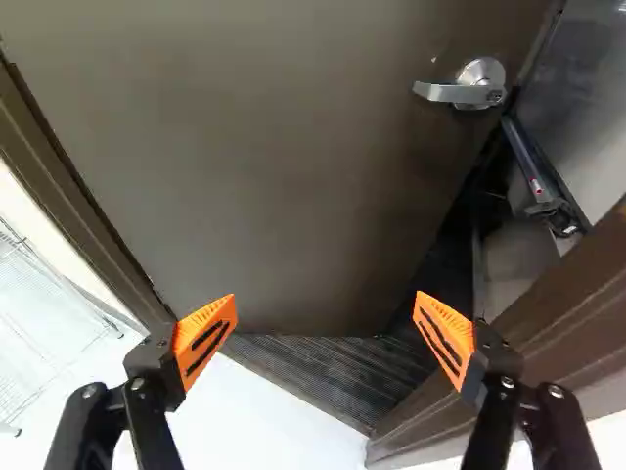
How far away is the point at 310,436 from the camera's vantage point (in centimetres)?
82.9

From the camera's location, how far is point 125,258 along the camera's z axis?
689 mm

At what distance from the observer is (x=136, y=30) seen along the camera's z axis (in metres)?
0.332

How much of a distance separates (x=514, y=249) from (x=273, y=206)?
1284mm

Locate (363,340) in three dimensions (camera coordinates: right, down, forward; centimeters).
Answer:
(19.4, 44.6, 109.4)

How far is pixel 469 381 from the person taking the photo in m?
0.115

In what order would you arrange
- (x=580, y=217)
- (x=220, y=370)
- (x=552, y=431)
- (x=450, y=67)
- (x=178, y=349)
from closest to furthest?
(x=552, y=431), (x=178, y=349), (x=450, y=67), (x=580, y=217), (x=220, y=370)

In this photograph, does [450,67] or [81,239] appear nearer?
[450,67]

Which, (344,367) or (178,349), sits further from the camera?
(344,367)

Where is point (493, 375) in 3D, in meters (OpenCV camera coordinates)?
(0.081, 0.061, 0.108)

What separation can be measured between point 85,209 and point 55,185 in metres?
0.079

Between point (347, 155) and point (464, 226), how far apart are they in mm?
1636

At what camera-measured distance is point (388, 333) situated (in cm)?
112.6

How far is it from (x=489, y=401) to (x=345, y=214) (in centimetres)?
50.2

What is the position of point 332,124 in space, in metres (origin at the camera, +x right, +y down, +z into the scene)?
(0.019, -0.221, 0.429)

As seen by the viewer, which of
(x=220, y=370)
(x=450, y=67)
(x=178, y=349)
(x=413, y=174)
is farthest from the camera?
(x=220, y=370)

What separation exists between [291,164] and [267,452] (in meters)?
0.933

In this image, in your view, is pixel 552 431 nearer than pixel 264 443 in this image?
Yes

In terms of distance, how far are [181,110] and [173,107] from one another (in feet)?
0.043

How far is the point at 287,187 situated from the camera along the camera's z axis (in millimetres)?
523

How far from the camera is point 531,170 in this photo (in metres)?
0.948

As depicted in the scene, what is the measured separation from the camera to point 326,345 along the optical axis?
1067 millimetres

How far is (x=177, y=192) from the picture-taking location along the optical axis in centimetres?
53.3
